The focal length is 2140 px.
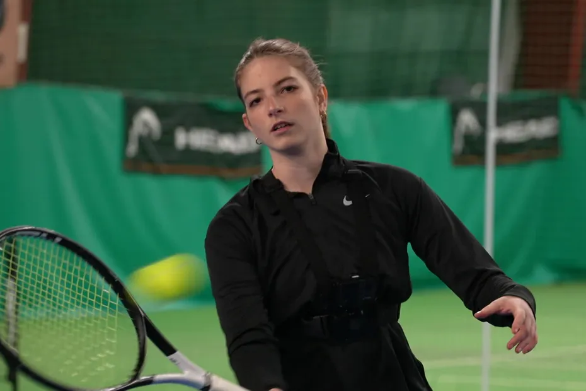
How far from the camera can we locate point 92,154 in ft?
53.6

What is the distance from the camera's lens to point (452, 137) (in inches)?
800

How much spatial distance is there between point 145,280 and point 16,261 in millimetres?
10078

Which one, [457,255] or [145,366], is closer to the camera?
[457,255]

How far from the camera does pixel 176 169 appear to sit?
17391 millimetres

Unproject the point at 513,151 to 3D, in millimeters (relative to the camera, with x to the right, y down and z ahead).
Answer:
(2171, -431, 21000)

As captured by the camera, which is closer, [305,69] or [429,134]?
[305,69]

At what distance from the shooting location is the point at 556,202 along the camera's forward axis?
70.4ft

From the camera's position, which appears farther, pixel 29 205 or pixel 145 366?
pixel 29 205

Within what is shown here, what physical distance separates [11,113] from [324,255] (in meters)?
10.1

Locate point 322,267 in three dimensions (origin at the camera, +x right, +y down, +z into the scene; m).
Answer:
(0.08, 0.18, 5.36)

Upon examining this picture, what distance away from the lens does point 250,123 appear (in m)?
5.59

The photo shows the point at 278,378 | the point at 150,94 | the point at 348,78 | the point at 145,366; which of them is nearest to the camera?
the point at 278,378

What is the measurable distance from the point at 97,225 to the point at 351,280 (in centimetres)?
1112

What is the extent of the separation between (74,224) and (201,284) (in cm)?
174

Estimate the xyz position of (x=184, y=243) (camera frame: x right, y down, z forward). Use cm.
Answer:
(-89, 40, 1752)

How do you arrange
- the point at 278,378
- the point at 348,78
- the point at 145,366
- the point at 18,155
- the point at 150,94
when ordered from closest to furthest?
the point at 278,378
the point at 145,366
the point at 18,155
the point at 150,94
the point at 348,78

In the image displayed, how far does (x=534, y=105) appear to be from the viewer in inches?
835

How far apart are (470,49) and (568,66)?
1.41 metres

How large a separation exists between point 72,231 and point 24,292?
9.28 meters

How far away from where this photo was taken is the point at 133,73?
20187 millimetres

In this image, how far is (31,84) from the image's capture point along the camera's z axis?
15.6 meters

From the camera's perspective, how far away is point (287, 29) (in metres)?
21.7
